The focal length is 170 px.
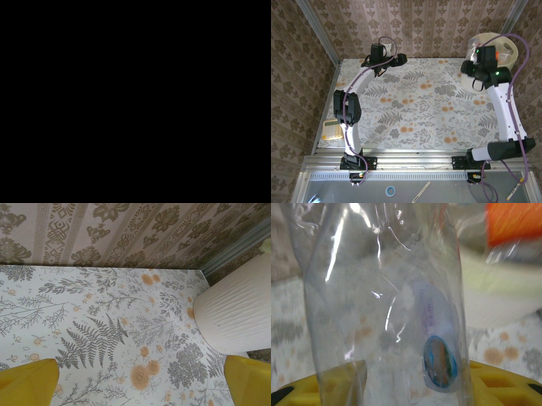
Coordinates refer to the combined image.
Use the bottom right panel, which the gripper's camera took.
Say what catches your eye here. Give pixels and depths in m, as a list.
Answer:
- blurred orange bottle (512, 221): 0.173 m

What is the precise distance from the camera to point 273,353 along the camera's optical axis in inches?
19.84

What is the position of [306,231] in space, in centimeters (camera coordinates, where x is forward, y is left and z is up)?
(41.3, 25.5, 18.4)

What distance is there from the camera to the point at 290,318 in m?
0.54

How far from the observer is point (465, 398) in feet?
0.24

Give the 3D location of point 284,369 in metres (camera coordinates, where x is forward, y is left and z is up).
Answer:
(0.477, 0.359, -0.190)

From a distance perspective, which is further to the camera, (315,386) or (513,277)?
(513,277)

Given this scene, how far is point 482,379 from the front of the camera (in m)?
0.07

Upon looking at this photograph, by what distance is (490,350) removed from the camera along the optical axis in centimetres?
39.1

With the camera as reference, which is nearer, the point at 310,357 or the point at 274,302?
the point at 310,357

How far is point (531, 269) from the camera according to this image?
14.8 centimetres

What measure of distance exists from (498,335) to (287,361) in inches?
23.33

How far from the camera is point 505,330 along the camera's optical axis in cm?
40.0

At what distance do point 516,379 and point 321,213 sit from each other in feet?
1.53

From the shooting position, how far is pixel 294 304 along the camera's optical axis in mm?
559

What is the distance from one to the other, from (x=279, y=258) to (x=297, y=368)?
0.34 metres

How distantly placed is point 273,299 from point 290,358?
9.59 inches
